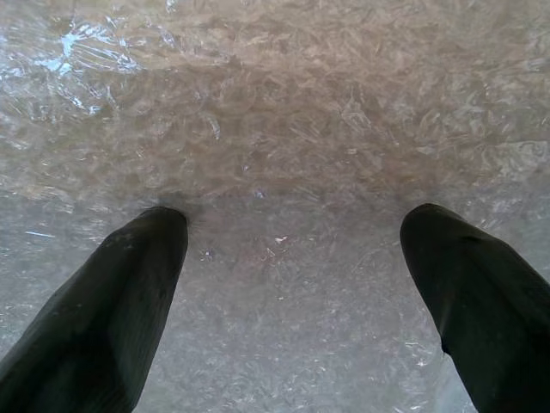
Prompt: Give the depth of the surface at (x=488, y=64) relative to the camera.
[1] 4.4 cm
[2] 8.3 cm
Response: [2] 8.3 cm

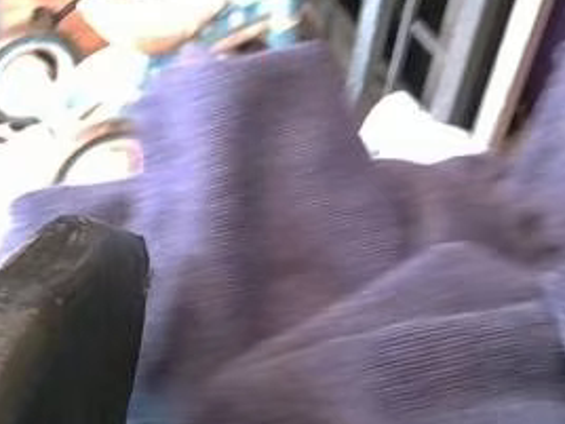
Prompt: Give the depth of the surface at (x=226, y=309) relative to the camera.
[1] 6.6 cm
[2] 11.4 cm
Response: [2] 11.4 cm

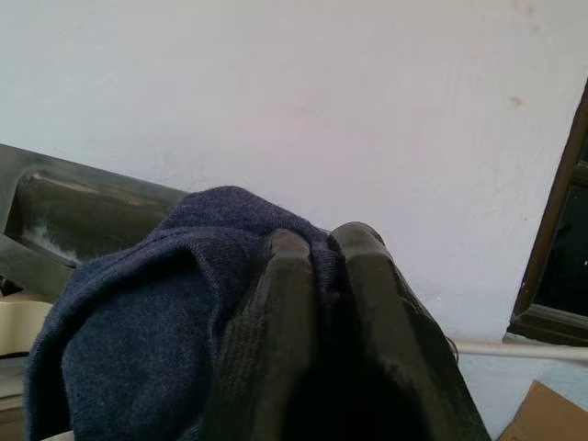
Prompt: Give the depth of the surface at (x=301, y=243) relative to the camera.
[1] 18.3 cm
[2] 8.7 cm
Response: [2] 8.7 cm

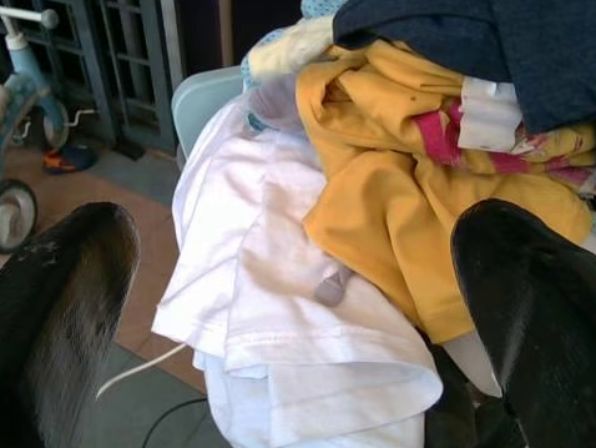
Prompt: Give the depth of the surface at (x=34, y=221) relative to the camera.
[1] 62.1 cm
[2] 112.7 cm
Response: [2] 112.7 cm

